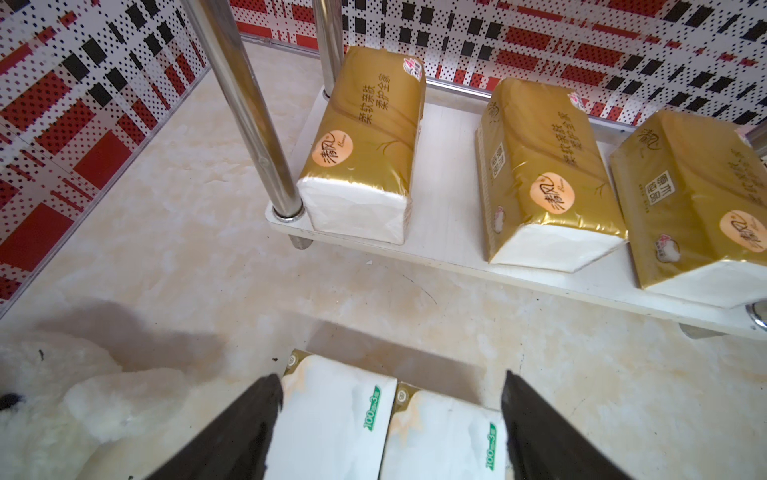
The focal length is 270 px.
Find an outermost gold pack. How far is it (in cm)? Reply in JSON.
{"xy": [691, 175], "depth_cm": 22.8}
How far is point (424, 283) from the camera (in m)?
0.31
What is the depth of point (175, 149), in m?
0.35
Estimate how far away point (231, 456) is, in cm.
7.4
